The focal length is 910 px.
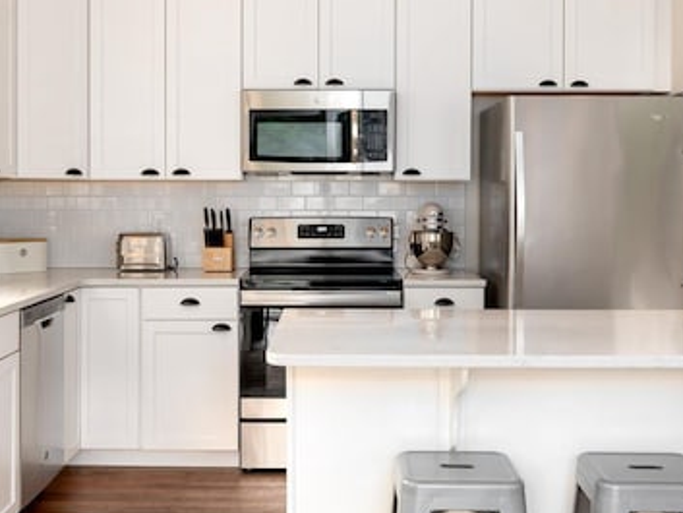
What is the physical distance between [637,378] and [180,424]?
2414 millimetres

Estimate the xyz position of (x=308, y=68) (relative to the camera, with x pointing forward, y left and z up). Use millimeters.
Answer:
(4488, 164, 937)

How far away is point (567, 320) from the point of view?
2738 mm

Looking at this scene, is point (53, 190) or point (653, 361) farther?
point (53, 190)

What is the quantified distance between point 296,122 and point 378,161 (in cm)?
44

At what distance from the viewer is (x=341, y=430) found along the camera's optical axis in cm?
246

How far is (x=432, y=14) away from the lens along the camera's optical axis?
447 cm

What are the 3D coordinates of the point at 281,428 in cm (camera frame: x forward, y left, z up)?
(424, 28, -79)

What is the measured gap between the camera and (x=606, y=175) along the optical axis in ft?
13.1

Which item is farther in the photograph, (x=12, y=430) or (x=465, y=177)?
(x=465, y=177)

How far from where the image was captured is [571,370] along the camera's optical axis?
246 cm

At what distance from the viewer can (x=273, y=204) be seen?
4.81 meters

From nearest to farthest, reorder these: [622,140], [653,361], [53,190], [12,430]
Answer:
1. [653,361]
2. [12,430]
3. [622,140]
4. [53,190]

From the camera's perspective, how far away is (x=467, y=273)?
183 inches

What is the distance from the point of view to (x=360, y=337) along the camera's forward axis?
239 centimetres

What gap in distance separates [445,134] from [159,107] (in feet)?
4.71

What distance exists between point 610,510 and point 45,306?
2.46m

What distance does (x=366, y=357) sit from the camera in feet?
7.11

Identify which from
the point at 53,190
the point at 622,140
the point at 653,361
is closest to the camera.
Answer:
the point at 653,361

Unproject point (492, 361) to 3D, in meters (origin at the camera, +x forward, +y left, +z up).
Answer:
(2.14, -0.35, -0.24)

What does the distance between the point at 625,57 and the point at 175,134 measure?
2.28 meters

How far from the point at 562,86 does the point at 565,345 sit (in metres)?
2.52
